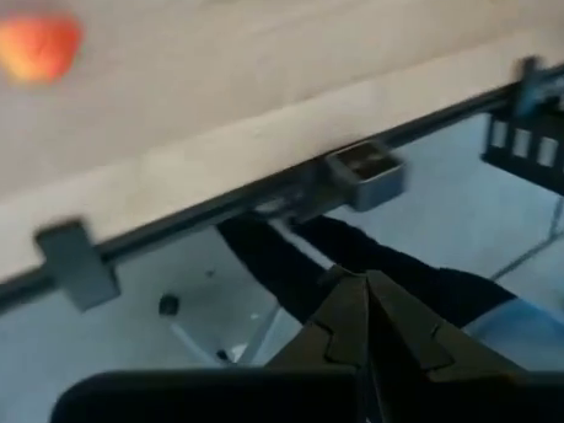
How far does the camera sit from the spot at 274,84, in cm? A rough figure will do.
Estimated at 26 centimetres.

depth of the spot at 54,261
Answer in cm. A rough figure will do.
Around 24 centimetres.

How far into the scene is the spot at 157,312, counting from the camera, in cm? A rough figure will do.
The spot at 157,312 sits about 132 centimetres away.

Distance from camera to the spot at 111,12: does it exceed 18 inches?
No.

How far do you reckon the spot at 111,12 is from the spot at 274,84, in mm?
Around 98 millimetres, point to point.

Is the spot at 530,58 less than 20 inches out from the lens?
Yes.

